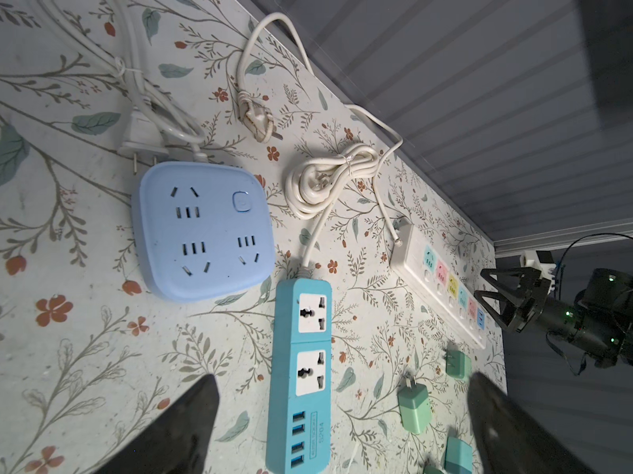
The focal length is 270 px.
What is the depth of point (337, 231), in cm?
34.8
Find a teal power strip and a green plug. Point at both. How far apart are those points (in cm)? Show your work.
Teal power strip: at (298, 446), depth ≈ 23.1 cm
Green plug: at (414, 394), depth ≈ 35.8 cm
Gap in the image plane ≈ 13.7 cm
Depth gap = 35.8 − 23.1 = 12.7 cm
Straight-line distance = √(gap in the image plane² + depth gap²) = √(13.7² + 12.7²) = 18.7 cm
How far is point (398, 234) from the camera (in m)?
0.439
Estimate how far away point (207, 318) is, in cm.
22.4
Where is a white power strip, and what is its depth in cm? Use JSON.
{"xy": [417, 264], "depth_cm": 41.2}
